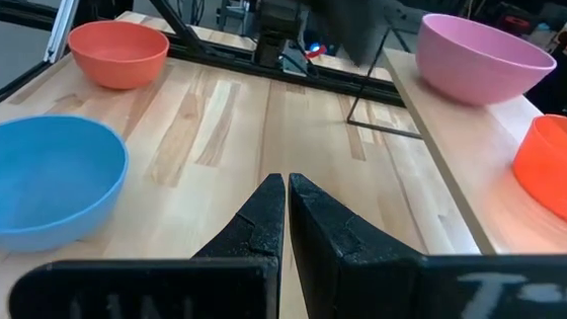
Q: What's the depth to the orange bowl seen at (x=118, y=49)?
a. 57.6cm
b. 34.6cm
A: a
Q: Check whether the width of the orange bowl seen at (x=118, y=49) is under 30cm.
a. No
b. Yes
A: b
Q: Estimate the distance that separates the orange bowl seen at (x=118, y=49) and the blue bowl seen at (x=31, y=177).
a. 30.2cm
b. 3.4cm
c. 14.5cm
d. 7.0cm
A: a
